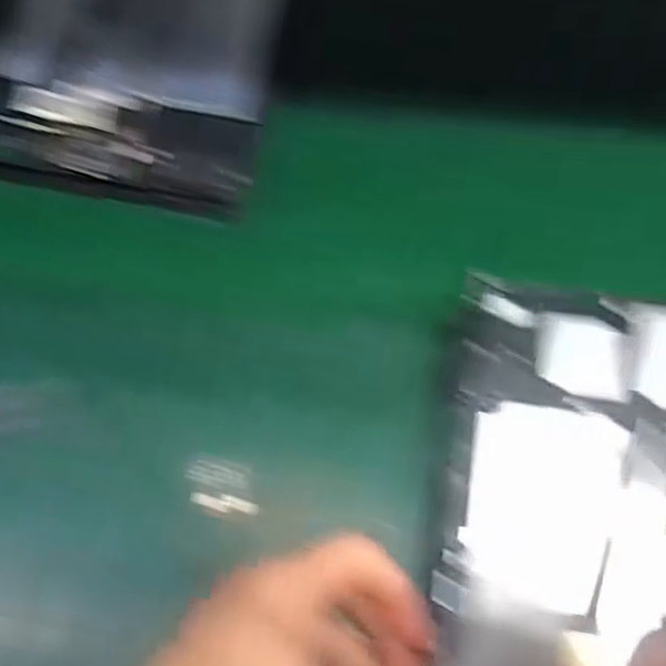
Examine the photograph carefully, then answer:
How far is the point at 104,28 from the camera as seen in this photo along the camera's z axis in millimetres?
399

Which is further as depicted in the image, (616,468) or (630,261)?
(630,261)

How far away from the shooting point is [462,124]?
2.279 ft

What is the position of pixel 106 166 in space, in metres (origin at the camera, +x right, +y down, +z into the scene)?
(-0.116, -0.081, 0.389)

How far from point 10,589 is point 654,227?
1.744 ft

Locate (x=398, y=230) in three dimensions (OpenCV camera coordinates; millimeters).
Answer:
(51, -83, 702)

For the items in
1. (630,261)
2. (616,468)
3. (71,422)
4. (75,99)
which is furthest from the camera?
(630,261)

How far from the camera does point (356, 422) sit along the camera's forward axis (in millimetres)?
696

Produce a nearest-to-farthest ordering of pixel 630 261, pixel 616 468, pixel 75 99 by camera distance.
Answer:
pixel 616 468 → pixel 75 99 → pixel 630 261

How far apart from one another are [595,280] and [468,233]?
0.109 metres

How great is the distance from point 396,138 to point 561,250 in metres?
0.166

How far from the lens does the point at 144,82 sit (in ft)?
1.310

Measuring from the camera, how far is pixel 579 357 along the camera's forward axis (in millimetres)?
359

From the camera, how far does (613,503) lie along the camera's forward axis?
1.101ft

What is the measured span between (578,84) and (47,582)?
1.804ft

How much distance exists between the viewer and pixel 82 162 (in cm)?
38.5

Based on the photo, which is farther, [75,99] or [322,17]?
[322,17]

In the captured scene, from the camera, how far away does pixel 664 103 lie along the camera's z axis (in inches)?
25.40

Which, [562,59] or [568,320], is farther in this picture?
[562,59]

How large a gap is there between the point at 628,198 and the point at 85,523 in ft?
1.565

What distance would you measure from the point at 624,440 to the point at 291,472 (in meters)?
0.389

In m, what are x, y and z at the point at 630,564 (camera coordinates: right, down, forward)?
(0.119, 0.097, 0.323)

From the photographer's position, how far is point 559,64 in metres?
0.674
